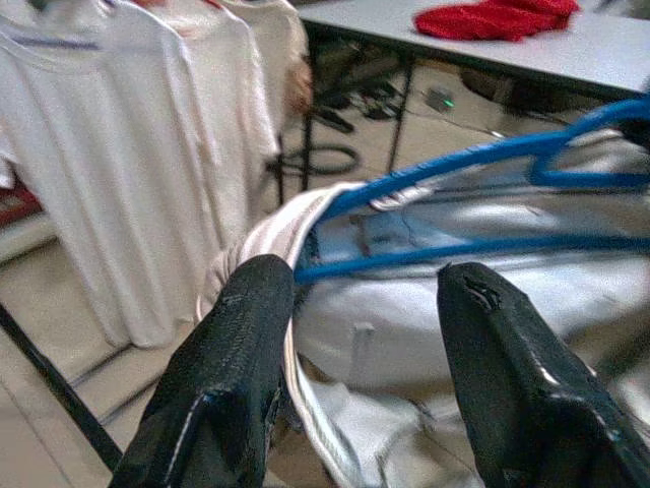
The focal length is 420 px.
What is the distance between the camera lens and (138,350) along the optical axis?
1080 millimetres

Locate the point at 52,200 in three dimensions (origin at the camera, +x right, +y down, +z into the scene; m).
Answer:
(-0.520, -0.081, 0.773)

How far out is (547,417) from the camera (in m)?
0.060

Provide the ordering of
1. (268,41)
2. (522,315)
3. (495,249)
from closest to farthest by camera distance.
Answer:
(522,315), (495,249), (268,41)

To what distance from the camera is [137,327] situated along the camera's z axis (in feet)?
3.300

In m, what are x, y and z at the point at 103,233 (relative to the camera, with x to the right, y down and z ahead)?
(-0.455, -0.022, 0.829)

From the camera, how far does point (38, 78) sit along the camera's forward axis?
0.632 m

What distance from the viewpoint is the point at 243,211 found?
0.944 metres

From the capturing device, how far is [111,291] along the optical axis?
0.945m

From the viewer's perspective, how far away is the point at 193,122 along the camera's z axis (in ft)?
2.320

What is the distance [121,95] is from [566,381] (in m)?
0.757

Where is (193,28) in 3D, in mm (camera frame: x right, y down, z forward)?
(-228, -360, 690)

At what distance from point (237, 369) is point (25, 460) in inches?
43.31

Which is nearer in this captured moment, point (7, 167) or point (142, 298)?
point (7, 167)

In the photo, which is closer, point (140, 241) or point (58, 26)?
point (58, 26)

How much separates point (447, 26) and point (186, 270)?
778 mm

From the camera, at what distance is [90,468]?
853 millimetres

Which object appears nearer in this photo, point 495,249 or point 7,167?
point 495,249

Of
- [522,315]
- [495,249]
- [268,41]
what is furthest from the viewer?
[268,41]

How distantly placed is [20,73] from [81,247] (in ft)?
1.157

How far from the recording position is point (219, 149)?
2.453 feet

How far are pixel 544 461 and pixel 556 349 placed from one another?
0.057 ft

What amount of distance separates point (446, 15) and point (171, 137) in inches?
24.64
